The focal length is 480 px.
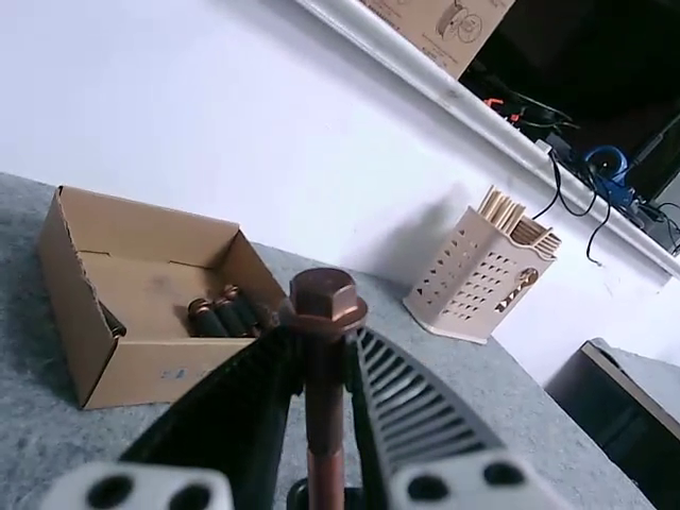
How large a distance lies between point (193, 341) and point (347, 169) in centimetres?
33.9

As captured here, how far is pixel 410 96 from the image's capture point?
0.540 m

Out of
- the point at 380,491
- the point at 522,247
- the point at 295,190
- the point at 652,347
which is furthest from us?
the point at 652,347

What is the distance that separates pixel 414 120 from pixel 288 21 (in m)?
0.194

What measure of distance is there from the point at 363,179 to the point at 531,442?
349 mm

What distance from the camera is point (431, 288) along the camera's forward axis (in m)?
0.632

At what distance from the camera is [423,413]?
3.46 inches

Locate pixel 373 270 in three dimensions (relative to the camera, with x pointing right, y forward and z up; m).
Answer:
(0.047, 0.687, -0.023)

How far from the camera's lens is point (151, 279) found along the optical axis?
0.381 meters

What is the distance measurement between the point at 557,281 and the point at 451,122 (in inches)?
17.89

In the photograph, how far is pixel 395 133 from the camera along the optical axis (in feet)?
1.843

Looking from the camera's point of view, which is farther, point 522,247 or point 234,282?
point 522,247

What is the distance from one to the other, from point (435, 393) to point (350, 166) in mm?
485

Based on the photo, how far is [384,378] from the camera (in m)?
0.096

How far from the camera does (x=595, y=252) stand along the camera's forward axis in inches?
35.13

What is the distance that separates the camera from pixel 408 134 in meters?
0.571

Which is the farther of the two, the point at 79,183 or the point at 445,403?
the point at 79,183

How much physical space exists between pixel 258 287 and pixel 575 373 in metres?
1.077

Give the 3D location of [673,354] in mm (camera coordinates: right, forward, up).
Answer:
(1010, 1457, -304)

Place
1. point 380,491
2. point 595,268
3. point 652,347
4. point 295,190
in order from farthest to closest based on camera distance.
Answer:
point 652,347
point 595,268
point 295,190
point 380,491

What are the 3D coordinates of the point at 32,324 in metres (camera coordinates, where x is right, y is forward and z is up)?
(-0.182, 0.284, -0.041)

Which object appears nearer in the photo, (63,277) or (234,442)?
(234,442)

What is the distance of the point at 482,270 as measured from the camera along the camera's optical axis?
0.598 meters
